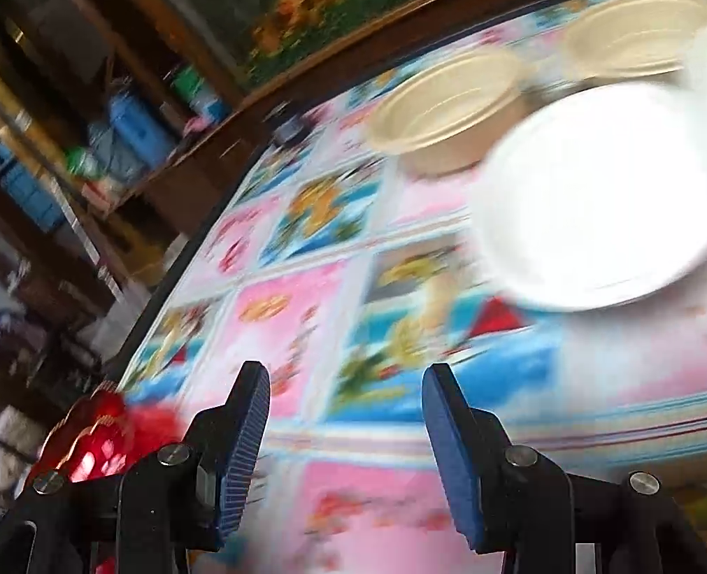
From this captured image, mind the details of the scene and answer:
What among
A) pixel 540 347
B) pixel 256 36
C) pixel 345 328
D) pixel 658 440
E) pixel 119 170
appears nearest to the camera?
pixel 658 440

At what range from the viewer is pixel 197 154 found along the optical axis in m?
1.444

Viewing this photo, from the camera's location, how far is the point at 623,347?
0.153 meters

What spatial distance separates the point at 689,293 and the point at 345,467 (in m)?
0.178

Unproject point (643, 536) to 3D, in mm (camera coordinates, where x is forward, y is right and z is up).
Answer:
(52, 50, -43)

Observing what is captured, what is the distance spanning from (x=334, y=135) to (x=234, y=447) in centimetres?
49.1

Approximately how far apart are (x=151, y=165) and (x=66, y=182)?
68.0cm

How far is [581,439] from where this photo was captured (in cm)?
14.0

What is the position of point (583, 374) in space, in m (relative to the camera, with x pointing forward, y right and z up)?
(0.157, 0.094, -0.036)

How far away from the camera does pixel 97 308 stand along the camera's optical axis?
319.2 cm

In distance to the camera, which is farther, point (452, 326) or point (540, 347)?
point (452, 326)

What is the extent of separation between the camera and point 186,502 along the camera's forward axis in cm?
7.0

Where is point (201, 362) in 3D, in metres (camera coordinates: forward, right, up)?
(0.341, -0.126, -0.064)

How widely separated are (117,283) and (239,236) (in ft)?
6.466

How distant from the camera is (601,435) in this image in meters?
0.136

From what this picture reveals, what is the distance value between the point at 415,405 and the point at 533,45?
15.58 inches

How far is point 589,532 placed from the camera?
64mm

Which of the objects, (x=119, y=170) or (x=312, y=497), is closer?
(x=312, y=497)

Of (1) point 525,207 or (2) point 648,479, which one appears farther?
(1) point 525,207

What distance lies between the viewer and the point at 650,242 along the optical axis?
0.171 m

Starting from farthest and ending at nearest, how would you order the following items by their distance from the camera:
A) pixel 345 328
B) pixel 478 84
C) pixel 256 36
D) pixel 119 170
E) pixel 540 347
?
pixel 119 170
pixel 256 36
pixel 478 84
pixel 345 328
pixel 540 347

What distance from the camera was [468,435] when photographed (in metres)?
0.086

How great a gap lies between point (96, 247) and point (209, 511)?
2.365 meters
